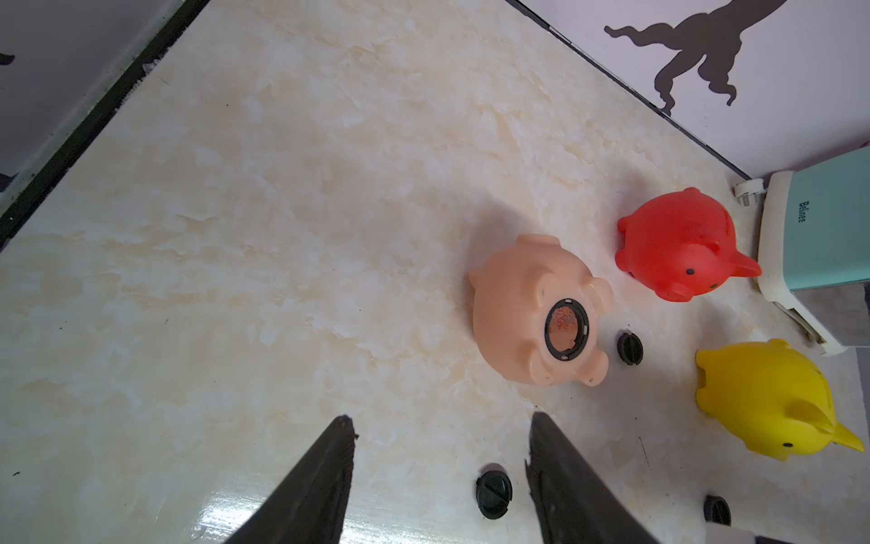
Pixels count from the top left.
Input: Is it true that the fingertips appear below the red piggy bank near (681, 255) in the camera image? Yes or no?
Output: Yes.
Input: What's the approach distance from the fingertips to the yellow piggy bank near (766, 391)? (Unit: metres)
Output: The yellow piggy bank near (766, 391) lies ahead of the gripper tips, along the gripper axis, by 0.172 m.
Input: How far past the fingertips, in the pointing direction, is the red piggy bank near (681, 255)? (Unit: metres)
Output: Along the gripper's pointing direction, the red piggy bank near (681, 255) lies ahead of the fingertips by 0.224 m.
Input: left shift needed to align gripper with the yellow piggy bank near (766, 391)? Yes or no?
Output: No
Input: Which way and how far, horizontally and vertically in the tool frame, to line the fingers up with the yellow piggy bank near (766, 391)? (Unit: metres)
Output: To line the gripper up with the yellow piggy bank near (766, 391) in its own frame, it should move 0.355 m right and 0.181 m down.
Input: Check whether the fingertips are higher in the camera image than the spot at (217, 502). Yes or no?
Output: Yes.
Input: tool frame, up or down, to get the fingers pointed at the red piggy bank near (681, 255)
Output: To aim directly at the red piggy bank near (681, 255), the end effector must shift, in its own frame, down.
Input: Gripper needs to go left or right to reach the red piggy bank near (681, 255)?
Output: To line up with the red piggy bank near (681, 255), the gripper must shift right.
